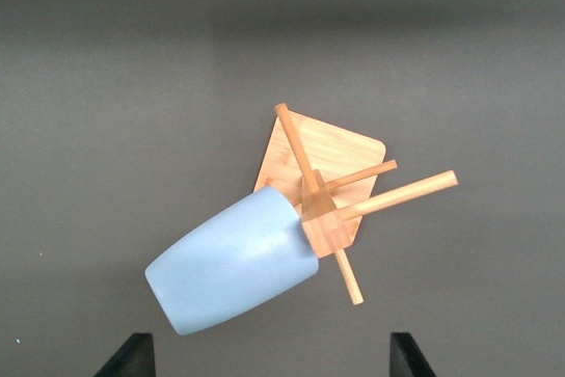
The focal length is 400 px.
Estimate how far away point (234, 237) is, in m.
0.28
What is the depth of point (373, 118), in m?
0.57
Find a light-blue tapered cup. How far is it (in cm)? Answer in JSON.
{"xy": [251, 252], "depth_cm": 27.3}
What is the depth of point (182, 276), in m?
0.27
